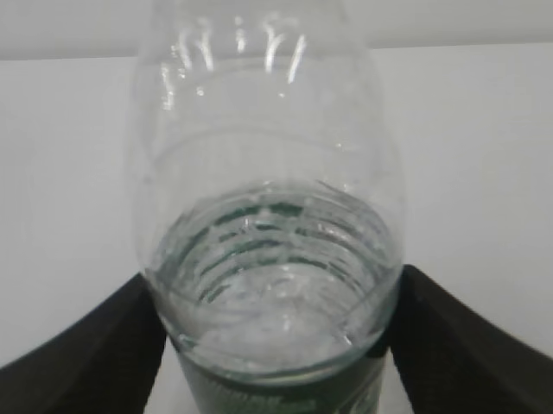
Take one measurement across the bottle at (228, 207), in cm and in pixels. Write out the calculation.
Real span ≈ 15.9 cm
Opposite edges: (133, 207), (403, 207)
Span in pixels = 403 - 133 = 270 px
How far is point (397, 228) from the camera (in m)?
0.227
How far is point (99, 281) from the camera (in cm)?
21.5
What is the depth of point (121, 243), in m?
0.235
